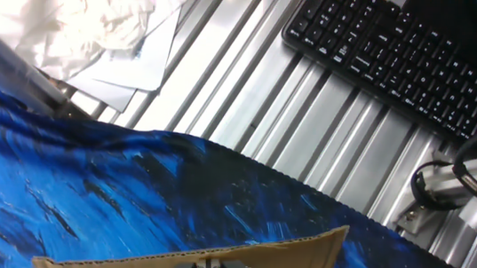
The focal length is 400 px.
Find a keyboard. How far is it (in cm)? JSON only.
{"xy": [382, 49], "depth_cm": 45.9}
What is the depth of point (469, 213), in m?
0.274
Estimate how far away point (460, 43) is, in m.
0.464
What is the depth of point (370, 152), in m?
0.461
